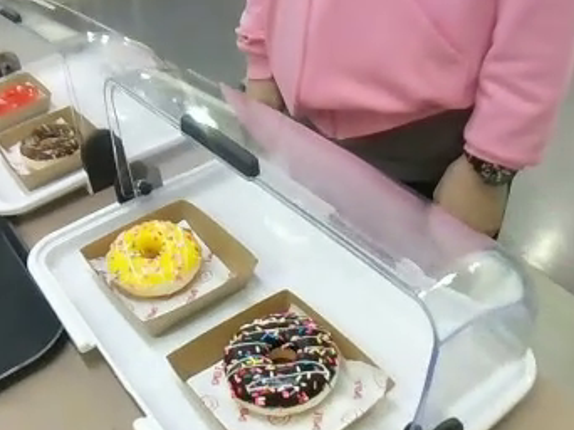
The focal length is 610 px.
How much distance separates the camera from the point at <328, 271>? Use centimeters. 60.7 cm
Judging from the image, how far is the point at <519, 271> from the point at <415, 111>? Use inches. 15.1 in
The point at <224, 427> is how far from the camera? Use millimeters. 453 mm
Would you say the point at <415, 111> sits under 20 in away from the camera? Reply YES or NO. NO
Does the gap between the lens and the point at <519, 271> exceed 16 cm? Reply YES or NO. YES
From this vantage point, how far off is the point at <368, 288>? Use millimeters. 587 mm
